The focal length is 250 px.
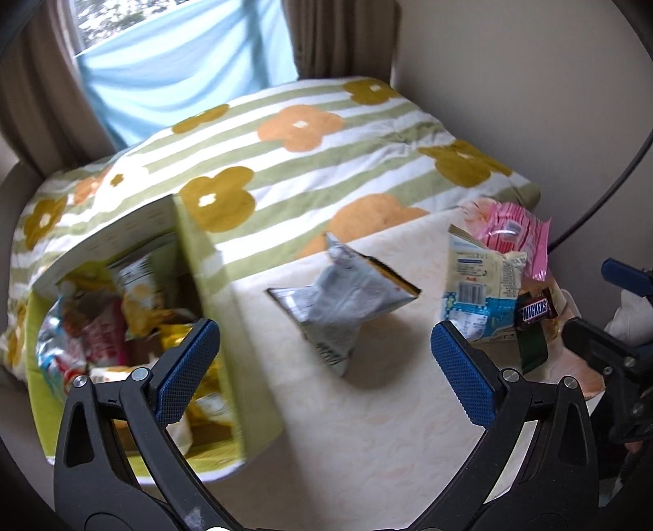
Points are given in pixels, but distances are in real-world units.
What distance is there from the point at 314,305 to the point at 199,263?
10.1cm

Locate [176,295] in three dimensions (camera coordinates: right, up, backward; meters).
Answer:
(-0.178, -0.054, -0.257)

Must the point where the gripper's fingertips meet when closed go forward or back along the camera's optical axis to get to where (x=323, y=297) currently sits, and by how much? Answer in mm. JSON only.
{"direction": "forward", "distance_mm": 83}

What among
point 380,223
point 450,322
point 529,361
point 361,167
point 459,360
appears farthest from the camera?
point 361,167

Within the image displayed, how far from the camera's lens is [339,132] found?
75.2cm

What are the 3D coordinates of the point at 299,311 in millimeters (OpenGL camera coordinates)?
(-24, -54, -216)

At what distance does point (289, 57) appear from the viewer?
103.1 centimetres

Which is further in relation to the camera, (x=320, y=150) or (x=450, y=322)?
(x=320, y=150)

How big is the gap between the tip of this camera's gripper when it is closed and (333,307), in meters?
0.082

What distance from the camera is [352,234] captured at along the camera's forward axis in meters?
0.492

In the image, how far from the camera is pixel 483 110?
2.249 ft

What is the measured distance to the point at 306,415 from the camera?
0.217 metres

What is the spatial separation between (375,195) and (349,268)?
0.369m

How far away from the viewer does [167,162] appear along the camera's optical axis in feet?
2.376

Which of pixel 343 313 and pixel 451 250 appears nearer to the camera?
pixel 343 313

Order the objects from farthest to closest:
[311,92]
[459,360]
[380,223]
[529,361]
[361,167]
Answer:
[311,92], [361,167], [380,223], [529,361], [459,360]

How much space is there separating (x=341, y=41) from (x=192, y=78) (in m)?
0.778

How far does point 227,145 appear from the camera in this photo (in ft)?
2.435

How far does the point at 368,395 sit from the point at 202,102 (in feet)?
4.730

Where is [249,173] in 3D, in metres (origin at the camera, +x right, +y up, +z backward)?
(-0.219, 0.219, -0.670)

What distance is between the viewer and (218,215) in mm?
588

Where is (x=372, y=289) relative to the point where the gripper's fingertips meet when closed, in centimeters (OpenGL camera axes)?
(4.2, 0.0, -9.2)

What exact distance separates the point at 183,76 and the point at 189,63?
0.245 ft

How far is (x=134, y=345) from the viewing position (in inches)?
9.65

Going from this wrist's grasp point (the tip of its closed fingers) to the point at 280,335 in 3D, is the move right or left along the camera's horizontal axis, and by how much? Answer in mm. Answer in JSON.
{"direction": "left", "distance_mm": 51}

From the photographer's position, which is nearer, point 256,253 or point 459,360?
point 459,360

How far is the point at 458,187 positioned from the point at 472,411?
59.2 centimetres
